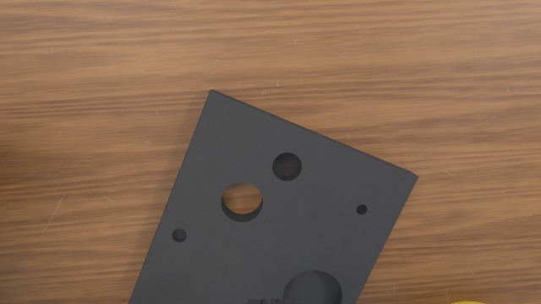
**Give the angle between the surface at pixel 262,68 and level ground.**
~0°

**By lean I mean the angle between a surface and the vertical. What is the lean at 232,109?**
~90°

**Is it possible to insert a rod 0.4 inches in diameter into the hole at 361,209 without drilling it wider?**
nope

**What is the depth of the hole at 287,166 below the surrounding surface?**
~0.4 inches

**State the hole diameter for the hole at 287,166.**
~0.5 inches

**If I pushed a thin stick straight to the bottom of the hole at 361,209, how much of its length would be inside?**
~0.2 inches

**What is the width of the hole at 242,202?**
~0.7 inches

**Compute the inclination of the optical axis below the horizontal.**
~79°

